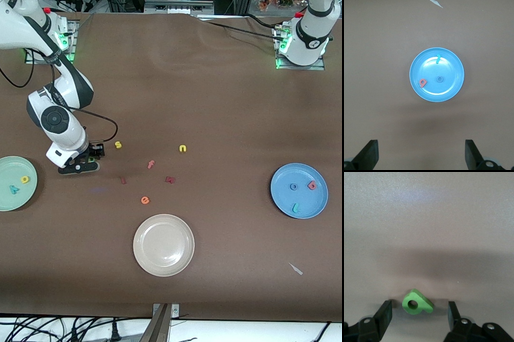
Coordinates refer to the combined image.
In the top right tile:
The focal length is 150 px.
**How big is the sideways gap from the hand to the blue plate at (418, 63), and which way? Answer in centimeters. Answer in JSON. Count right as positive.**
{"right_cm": -3.8}

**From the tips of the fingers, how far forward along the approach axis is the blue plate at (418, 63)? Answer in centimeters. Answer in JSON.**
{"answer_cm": 39.1}

